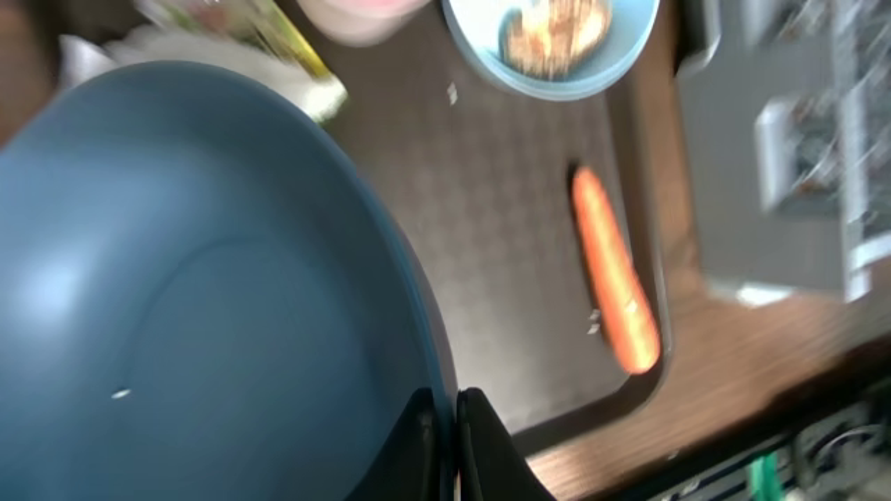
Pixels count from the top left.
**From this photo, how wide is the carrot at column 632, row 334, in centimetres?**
Around 2.6 cm across.

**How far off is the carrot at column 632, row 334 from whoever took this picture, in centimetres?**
28.8 cm or so.

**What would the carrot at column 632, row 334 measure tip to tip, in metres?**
About 0.139 m, I think.

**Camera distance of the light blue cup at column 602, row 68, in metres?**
Roughly 0.250 m from the viewpoint.

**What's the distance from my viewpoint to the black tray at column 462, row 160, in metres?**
It's 0.269 m away.

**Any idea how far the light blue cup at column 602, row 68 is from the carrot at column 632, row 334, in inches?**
Looks like 6.4 in.

